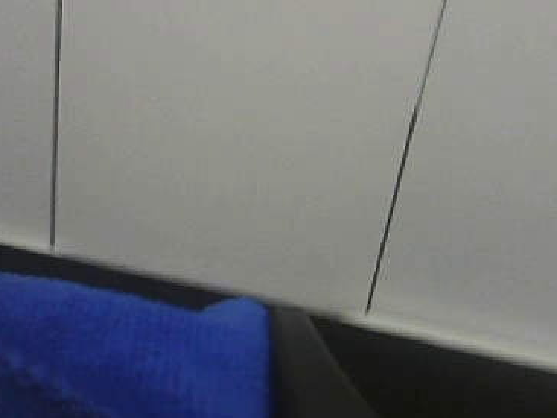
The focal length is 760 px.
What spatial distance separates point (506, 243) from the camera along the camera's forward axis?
2.134 ft

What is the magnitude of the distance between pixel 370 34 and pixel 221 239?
229 millimetres

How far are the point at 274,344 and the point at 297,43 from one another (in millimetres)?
510

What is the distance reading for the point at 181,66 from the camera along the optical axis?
613mm

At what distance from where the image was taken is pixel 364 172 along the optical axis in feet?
2.10

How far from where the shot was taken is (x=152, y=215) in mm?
684

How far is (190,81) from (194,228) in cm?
14.0

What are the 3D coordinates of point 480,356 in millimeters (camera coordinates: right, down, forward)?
(196, 143, 761)

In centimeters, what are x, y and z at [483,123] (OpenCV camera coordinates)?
(16.1, -6.7, 60.3)

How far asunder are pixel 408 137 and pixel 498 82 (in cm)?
8.1

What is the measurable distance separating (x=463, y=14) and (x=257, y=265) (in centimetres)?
28.3

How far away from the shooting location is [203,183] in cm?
66.2

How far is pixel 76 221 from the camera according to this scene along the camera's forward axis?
0.70 m

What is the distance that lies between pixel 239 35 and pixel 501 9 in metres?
0.20

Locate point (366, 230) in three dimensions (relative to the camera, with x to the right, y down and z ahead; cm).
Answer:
(7.6, 1.8, 66.5)

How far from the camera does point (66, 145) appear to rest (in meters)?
0.66

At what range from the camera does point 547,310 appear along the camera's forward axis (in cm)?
67.7

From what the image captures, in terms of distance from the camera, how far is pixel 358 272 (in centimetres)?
68.7
